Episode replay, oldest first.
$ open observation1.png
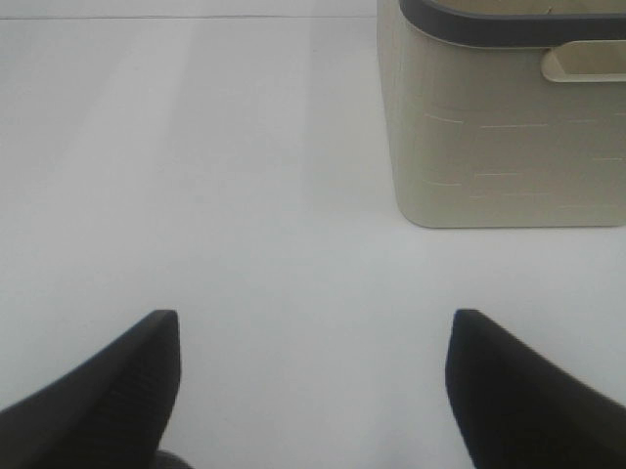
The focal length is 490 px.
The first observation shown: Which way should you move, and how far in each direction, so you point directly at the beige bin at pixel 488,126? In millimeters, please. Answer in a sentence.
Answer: The move is 114 mm to the right and 16 mm up.
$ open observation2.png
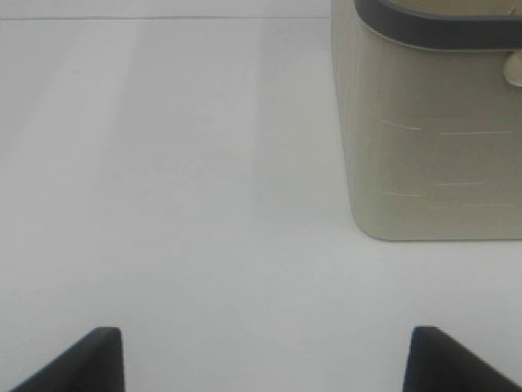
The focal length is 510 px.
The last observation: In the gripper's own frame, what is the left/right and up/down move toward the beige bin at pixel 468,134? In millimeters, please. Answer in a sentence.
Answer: Shift 127 mm to the right and 15 mm up.
